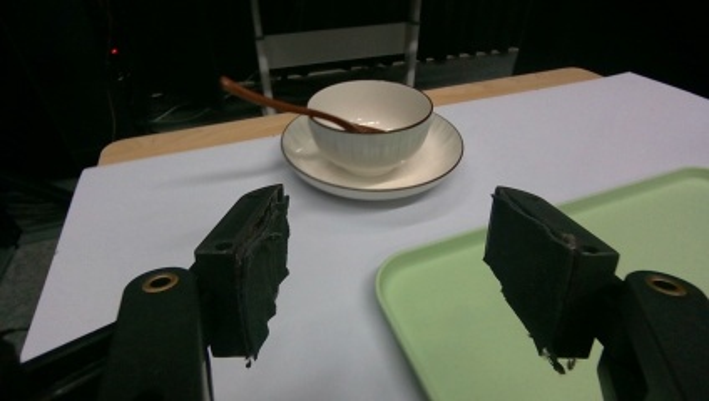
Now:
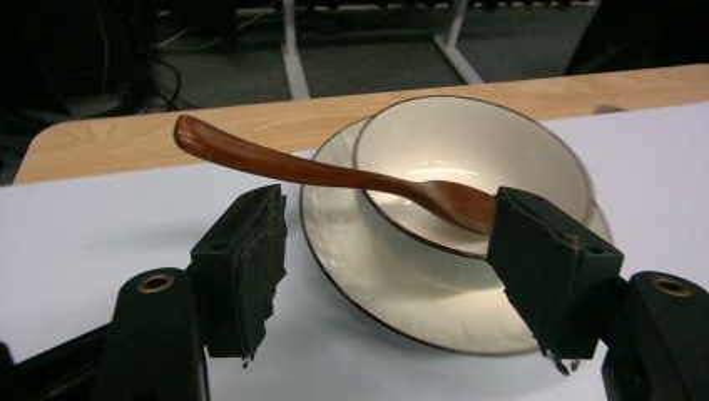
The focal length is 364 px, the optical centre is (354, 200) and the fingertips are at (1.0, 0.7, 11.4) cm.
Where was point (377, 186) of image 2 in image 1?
[320, 115]
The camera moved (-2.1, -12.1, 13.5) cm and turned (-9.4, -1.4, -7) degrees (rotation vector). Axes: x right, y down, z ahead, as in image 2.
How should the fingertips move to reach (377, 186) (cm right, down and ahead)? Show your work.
Same point in image 1: (320, 115)
Lens distortion: small
With the camera's turn undone = (320, 115) rotated by (9.4, 1.4, 7) degrees = (342, 46)
Disparity in y = 46 - 186 = -140 px
Pixels from centre = 46 - 200 = -154 px
Depth = (focal length * move down - pixels from centre * move ahead) / disparity = (364 * (-12.1) - (-154) * 13.5) / (-140) = (-4404.4 - (-2079)) / (-140) = -2325.4 / (-140) = 16.6 cm
Right of the camera = (x - centre x) * depth / focal length = (377 - 354) * 16.6 / 364 = 1.0 cm
Down from the camera = (y - centre y) * depth / focal length = (186 - 200) * 16.6 / 364 = -0.6 cm
Offset = (right, down, depth) - fingertips = (1.0, -0.6, 16.6) - (1.0, 0.7, 11.4) = (0.0, -1.3, 5.2) cm
If I closed now, would that point be between the fingertips? no
